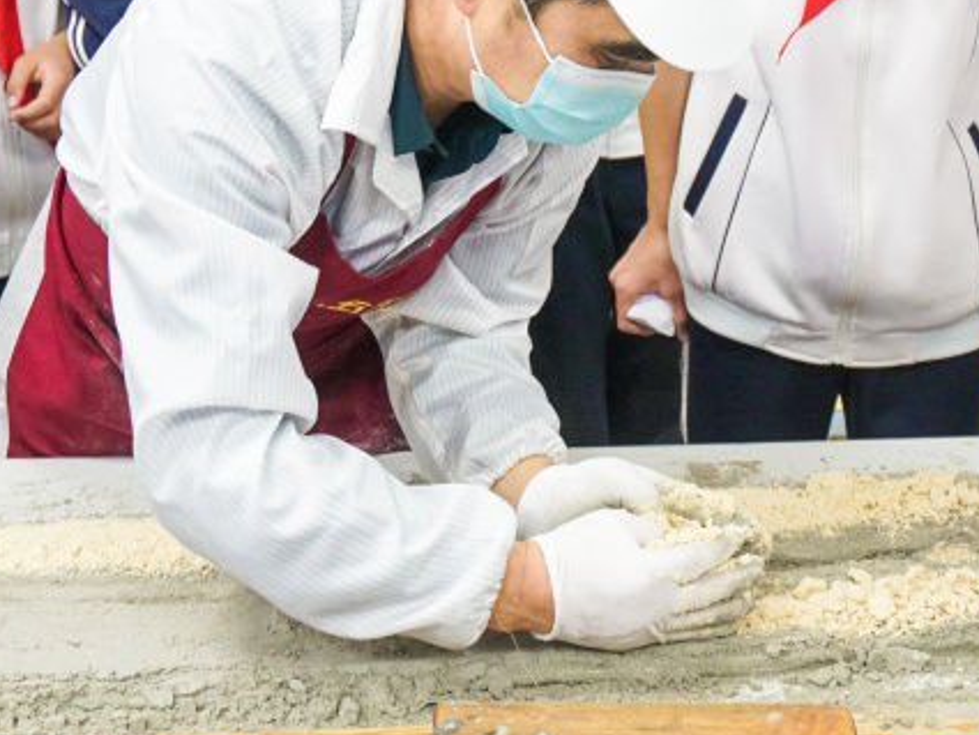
How much jaw opening does the white glove @ 641,584 require, in metres? -> 0.10m
Please tell me whether the black trousers @ 816,392 or the white face mask is farther from the camera. -> The black trousers
Give me the range from the camera to the white glove @ 641,584. (in metres) -> 1.39m
